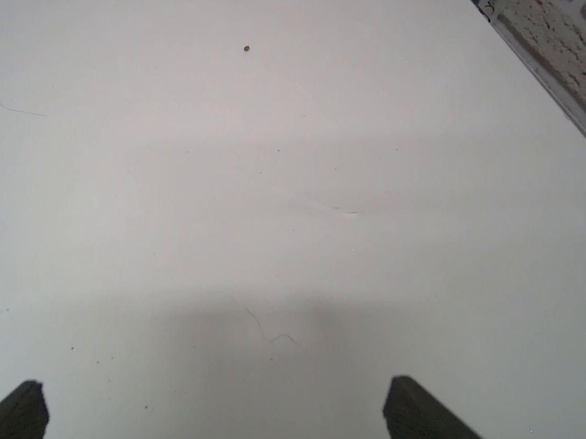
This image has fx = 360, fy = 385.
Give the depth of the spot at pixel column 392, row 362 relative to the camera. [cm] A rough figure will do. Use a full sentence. From the viewpoint of this photo, the spot at pixel column 392, row 362 is 17 cm away.
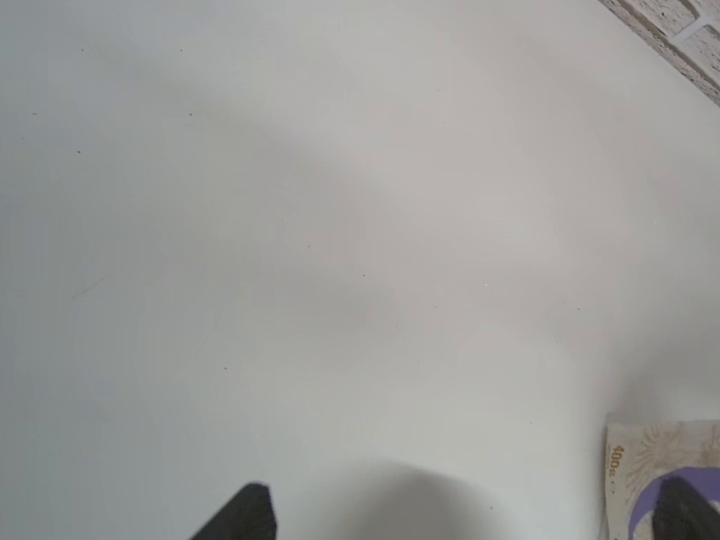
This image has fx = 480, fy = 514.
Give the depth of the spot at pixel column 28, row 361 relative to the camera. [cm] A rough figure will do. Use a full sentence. From the viewpoint of this photo, the spot at pixel column 28, row 361 is 24 cm away.
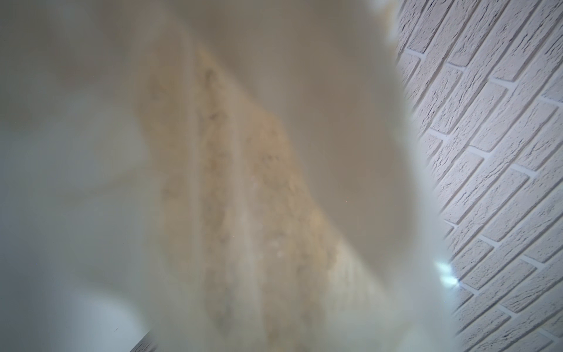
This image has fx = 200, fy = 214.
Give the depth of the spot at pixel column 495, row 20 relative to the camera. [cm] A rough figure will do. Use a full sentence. From the viewpoint of this photo, the spot at pixel column 495, row 20 is 44 cm away.
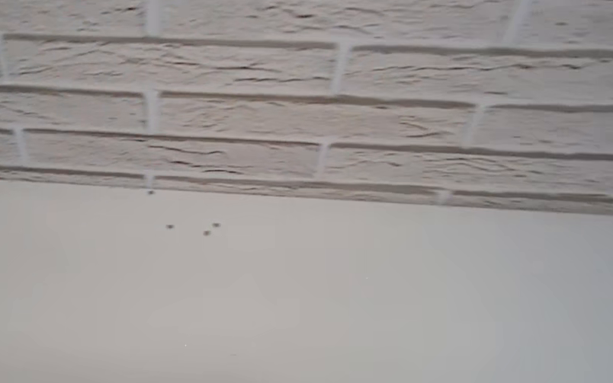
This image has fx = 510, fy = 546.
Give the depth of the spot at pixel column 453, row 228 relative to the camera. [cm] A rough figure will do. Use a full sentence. From the viewpoint of this photo, the spot at pixel column 453, row 228 is 57 cm away.
